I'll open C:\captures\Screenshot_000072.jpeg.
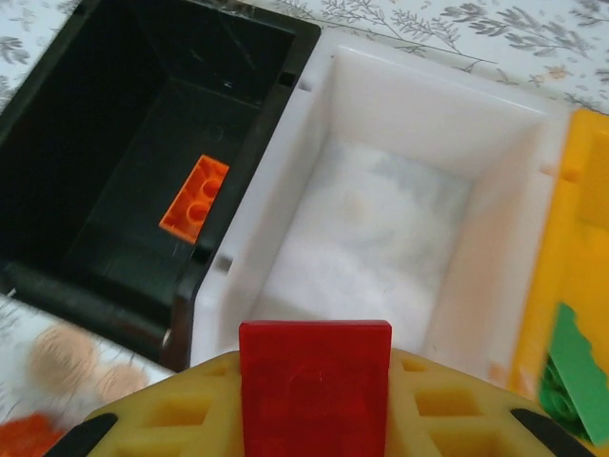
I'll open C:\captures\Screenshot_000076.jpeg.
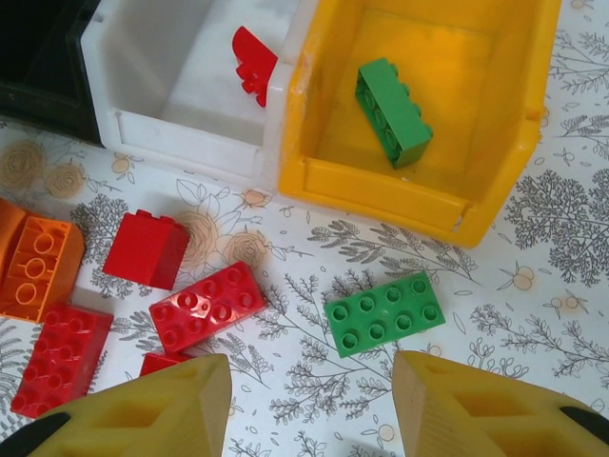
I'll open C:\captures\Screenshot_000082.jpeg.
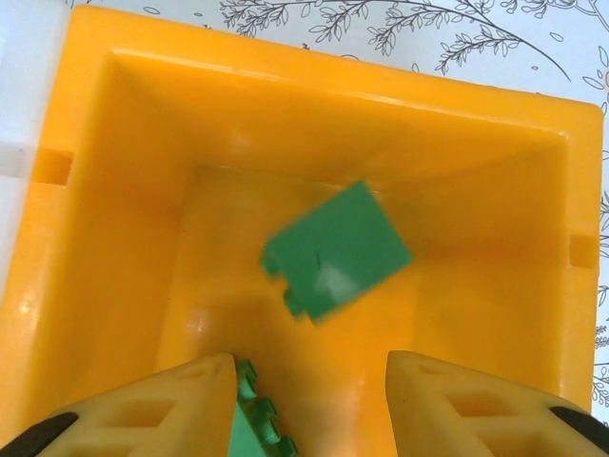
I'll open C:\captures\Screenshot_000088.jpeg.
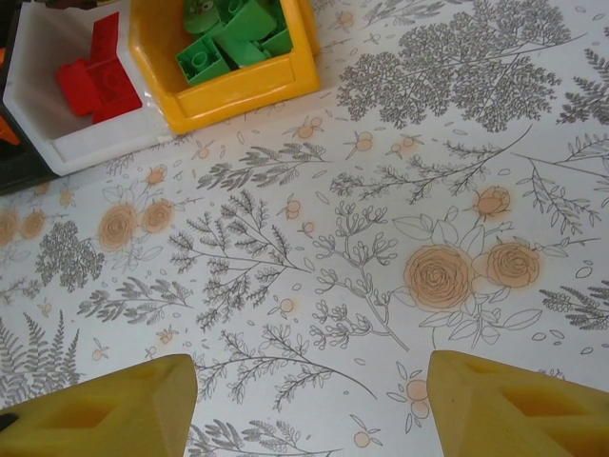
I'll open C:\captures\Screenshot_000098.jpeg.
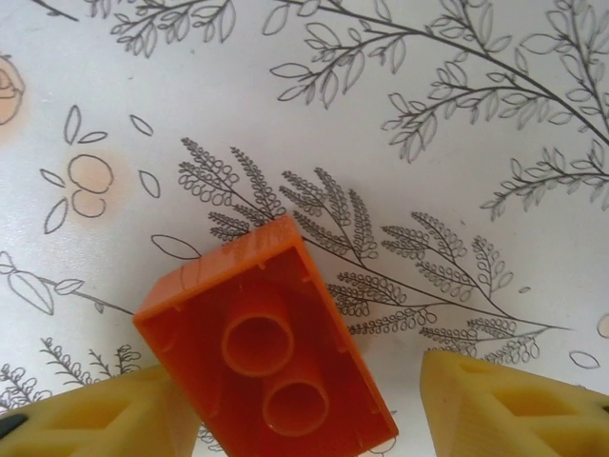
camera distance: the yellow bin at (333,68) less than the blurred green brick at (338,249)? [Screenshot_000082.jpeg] Yes.
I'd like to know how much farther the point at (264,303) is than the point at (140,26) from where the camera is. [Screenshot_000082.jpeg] 7.0 centimeters behind.
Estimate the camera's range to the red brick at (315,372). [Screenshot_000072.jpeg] It's about 6.9 centimeters away.
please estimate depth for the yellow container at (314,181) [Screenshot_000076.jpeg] Maybe 21.3 centimeters.
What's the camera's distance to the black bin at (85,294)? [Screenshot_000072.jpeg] The depth is 18.0 centimeters.
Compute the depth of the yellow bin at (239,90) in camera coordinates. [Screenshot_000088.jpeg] The camera is 26.4 centimeters from the yellow bin at (239,90).
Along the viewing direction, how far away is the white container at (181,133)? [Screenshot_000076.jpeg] Close to 22.2 centimeters.
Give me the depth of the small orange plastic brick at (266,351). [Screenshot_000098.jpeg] The small orange plastic brick at (266,351) sits about 7.0 centimeters away.
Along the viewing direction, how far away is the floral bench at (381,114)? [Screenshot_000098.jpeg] The camera is 8.2 centimeters from the floral bench at (381,114).
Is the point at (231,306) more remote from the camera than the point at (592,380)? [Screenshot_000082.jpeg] Yes.
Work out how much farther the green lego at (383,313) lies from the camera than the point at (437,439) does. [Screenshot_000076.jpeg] Close to 14.7 centimeters.
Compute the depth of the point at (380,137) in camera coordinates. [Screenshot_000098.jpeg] The camera is 8.3 centimeters from the point at (380,137).
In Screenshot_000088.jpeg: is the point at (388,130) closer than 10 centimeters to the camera No.
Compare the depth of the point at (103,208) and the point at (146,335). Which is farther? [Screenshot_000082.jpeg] It would be the point at (146,335).
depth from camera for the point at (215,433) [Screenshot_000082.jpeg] I'd say 7.5 centimeters.
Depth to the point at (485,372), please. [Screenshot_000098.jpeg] It's roughly 7.6 centimeters from the lens.
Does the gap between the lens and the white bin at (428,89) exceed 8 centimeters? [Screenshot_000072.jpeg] Yes.
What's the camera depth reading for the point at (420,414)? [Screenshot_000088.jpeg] Around 20.3 centimeters.
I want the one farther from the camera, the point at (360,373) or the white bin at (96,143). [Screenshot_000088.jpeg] the white bin at (96,143)
